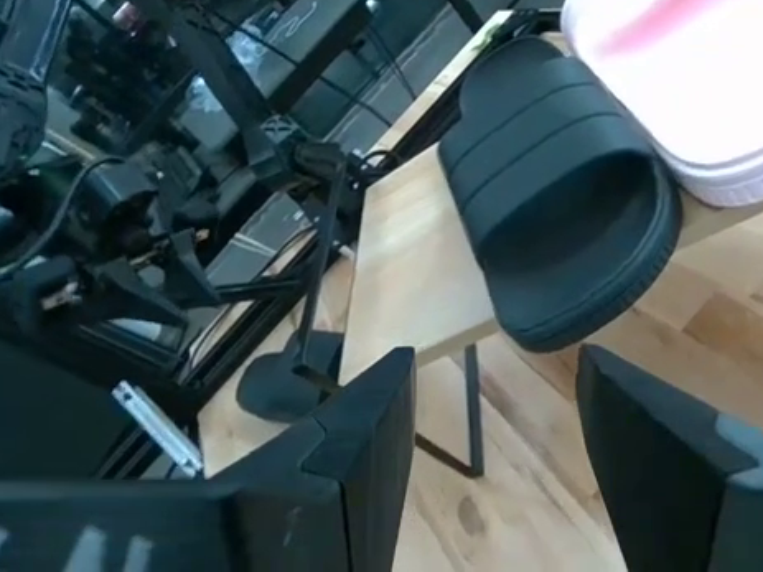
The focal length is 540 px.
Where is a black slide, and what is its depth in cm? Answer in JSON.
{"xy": [561, 178], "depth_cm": 22.8}
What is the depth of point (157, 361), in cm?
72.5
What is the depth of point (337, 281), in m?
0.731
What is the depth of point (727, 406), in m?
0.328
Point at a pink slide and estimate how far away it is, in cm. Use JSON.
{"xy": [744, 79], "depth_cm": 21.8}
